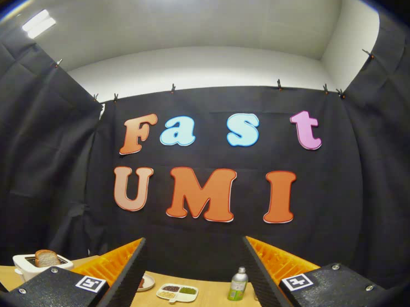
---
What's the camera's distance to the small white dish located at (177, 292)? 51.3 cm
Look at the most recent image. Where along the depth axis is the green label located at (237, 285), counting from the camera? 46.8 cm
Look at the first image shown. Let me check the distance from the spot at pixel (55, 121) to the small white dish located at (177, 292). 144.6 cm
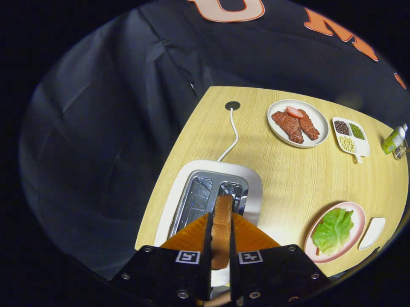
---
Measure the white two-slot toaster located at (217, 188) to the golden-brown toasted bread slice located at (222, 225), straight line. 7.3 cm
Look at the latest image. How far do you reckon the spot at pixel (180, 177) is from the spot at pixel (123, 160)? 61.5 cm
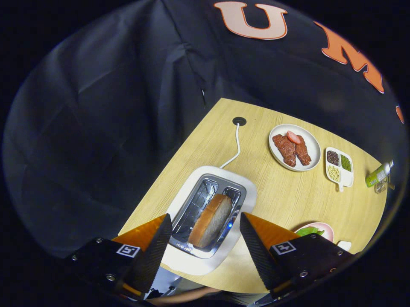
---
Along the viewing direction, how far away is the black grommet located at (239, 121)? 53.4 cm
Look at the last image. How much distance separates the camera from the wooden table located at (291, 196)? 32.9 cm
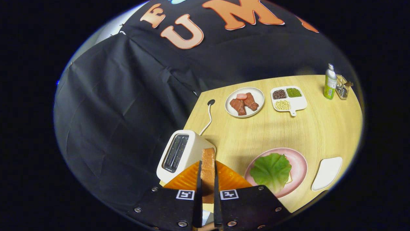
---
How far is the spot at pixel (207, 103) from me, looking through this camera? 69.5 cm
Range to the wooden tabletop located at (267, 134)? 34.0 cm
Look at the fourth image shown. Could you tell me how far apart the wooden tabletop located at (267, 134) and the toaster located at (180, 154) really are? 31.0 cm
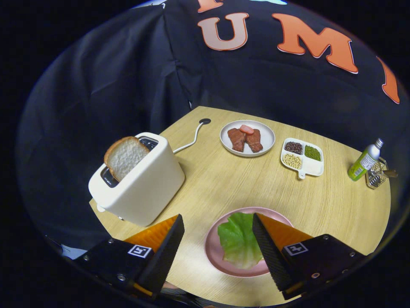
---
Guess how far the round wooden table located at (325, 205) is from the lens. 24.9 cm
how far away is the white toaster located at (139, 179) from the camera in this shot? 24.0 cm
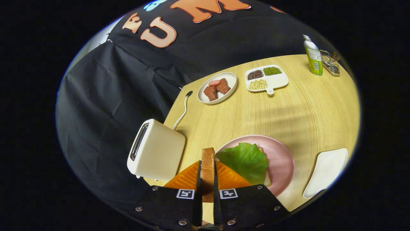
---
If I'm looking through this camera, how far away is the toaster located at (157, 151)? 27.1 cm
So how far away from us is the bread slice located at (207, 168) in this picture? 10.7 cm
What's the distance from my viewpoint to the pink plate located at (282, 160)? 15.9 cm
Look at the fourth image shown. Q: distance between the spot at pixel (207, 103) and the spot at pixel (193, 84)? 43.6 cm
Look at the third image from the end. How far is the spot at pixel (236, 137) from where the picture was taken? 41.0 cm
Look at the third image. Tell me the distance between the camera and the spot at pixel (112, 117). 55.8 cm
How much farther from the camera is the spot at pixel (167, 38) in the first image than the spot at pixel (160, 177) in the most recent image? 228.0 cm
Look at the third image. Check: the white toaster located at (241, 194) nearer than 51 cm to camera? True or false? true
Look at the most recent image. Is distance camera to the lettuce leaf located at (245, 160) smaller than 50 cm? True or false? true
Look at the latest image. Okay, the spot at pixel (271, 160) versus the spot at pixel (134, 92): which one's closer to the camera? the spot at pixel (271, 160)
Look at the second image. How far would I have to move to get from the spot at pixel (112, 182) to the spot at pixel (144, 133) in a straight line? 37.2 cm
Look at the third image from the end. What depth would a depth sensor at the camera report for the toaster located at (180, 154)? 29.2 cm
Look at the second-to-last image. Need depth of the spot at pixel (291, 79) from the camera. 44.1 cm
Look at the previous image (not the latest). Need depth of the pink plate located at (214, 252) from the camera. 21.8 cm
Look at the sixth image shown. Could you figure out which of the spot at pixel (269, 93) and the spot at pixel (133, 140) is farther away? the spot at pixel (133, 140)
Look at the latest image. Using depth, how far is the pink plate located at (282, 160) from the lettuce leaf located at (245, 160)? 8.2 cm
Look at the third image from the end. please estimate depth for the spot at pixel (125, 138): 68.4 cm
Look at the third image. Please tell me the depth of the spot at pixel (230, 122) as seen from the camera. 54.0 cm
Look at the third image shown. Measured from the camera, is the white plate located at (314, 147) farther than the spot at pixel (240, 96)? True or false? false
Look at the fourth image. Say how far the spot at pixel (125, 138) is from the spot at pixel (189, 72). 88.7 cm
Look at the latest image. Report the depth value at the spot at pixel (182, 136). 36.4 cm
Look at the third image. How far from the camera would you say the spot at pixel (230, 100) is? 63.8 cm
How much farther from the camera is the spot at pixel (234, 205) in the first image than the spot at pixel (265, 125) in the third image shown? 37.2 cm
